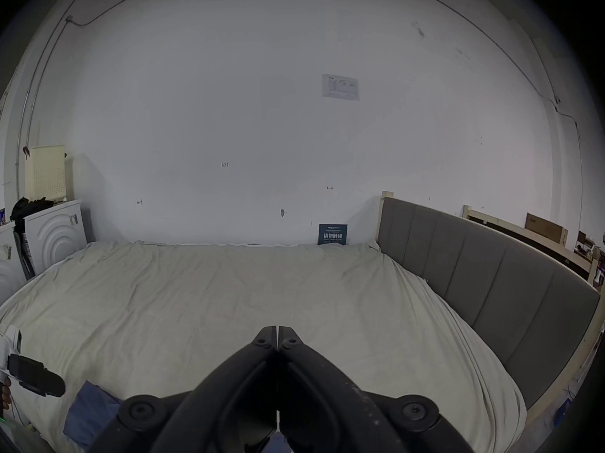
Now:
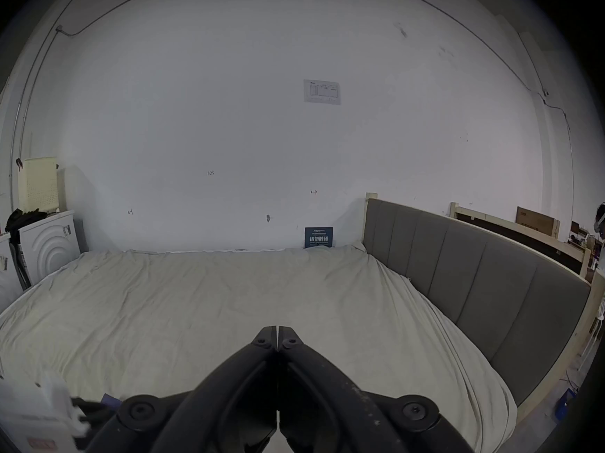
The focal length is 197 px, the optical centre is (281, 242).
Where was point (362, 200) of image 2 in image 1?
[378, 198]
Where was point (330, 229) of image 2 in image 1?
[345, 226]
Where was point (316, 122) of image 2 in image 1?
[333, 117]
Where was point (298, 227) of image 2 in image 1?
[312, 224]
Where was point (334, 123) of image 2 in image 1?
[352, 119]
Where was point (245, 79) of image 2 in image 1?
[262, 71]
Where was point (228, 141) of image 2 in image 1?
[244, 133]
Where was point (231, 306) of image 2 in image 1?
[246, 303]
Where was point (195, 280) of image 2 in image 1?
[207, 274]
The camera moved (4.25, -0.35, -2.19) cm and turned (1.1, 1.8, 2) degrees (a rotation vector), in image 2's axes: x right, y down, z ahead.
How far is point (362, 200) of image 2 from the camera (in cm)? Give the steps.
Match in image 1: (378, 198)
Lens distortion: too large to triangulate
Estimated depth ≈ 116.2 cm
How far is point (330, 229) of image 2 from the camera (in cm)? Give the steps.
Match in image 1: (345, 226)
Lens distortion: small
With the camera's turn undone = (345, 226) rotated by (-1.1, -1.8, -2) degrees = (338, 228)
Parallax in x = 338 − 330 = 8 px, too small to triangulate
Estimated depth ≈ 120.8 cm
